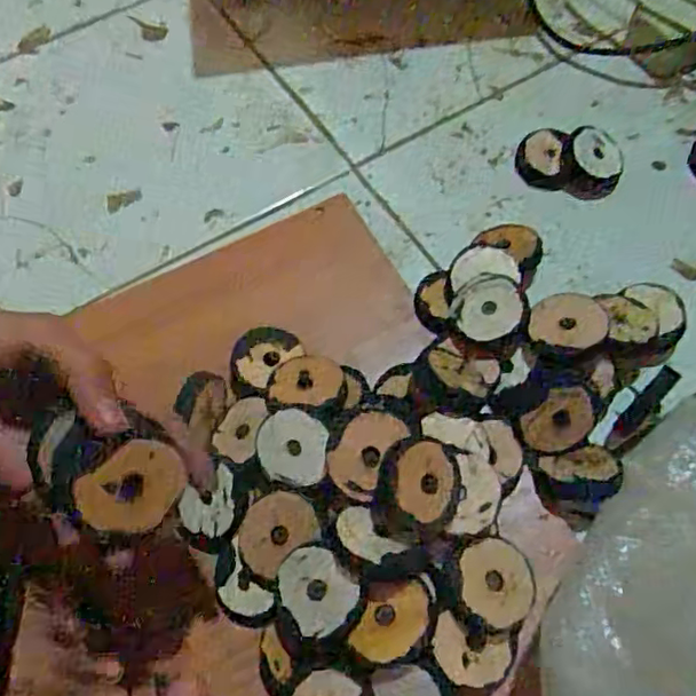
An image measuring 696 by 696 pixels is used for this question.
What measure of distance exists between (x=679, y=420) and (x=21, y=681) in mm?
403

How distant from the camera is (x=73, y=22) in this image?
670 mm

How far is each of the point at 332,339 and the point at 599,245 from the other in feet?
0.71

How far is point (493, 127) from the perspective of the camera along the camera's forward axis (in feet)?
1.91

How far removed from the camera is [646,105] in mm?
594

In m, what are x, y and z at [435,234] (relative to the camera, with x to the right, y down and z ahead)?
(0.069, -0.090, 0.544)

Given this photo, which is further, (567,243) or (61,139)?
(61,139)

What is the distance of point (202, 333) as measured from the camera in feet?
1.66

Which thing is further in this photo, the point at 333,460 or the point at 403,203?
the point at 403,203

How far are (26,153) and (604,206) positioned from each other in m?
0.48

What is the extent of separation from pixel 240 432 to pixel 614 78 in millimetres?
446

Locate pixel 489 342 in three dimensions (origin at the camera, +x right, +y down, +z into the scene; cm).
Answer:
(9.3, -0.3, 45.3)

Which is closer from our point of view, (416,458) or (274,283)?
(416,458)

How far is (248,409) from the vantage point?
1.476 ft

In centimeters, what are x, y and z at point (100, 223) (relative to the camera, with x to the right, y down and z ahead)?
(-19.7, -9.9, 54.7)

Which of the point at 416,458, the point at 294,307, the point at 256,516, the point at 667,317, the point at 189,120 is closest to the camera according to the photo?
the point at 416,458

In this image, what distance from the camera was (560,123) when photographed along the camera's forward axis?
22.46 inches

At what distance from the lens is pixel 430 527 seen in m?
0.37

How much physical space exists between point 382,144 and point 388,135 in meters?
0.01

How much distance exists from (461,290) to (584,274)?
113 mm

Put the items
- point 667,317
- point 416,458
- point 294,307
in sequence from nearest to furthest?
1. point 416,458
2. point 667,317
3. point 294,307

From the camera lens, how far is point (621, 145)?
55.9cm

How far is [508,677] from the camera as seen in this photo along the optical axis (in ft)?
1.23
